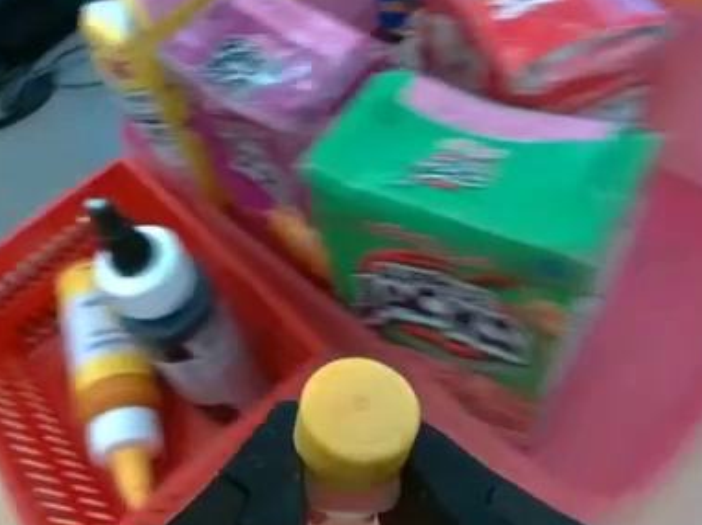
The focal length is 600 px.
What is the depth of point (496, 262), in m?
0.14
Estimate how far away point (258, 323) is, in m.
0.23
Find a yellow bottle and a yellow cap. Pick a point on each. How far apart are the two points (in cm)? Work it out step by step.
Yellow bottle: at (111, 374), depth ≈ 23.8 cm
Yellow cap: at (358, 424), depth ≈ 7.7 cm
Difference across the image ≈ 8.0 cm
Depth difference = 23.8 − 7.7 = 16.1 cm
Straight-line distance = √(difference across the image² + depth difference²) = √(8.0² + 16.1²) = 18.0 cm
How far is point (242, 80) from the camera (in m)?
0.18
